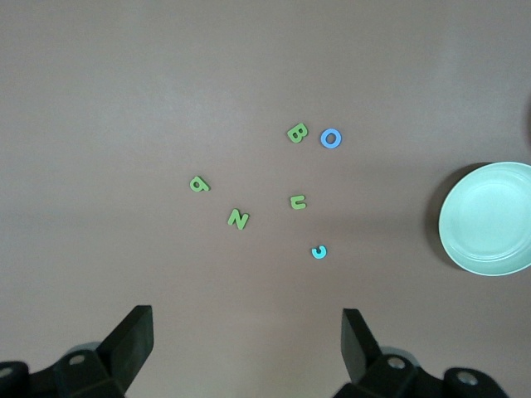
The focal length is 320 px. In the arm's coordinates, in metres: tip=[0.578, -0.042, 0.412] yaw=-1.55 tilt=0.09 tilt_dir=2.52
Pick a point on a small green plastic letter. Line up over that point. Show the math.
Small green plastic letter: at (297, 133)
Going straight down, the gripper lands at: (275, 199)
Gap right in the picture ≈ 0.039 m
Gap up in the picture ≈ 0.114 m
Picture right, in the arm's axes = (cos(yaw), sin(yaw)) = (cos(-1.55), sin(-1.55)) = (0.021, -1.000)
Picture up, in the arm's axes = (-sin(yaw), cos(yaw)) = (1.000, 0.021)
Move = gap right · picture right + gap up · picture up = 0.039 · (0.021, -1.000) + 0.114 · (1.000, 0.021) = (0.115, -0.037) m
Target = tip + move = (0.578, -0.042) + (0.115, -0.037) = (0.693, -0.079) m
Length of the move = √(0.115² + (-0.037)²) = 0.121 m
Lined up before the move (within 0.02 m)? 0.121 ≥ 0.02, so no
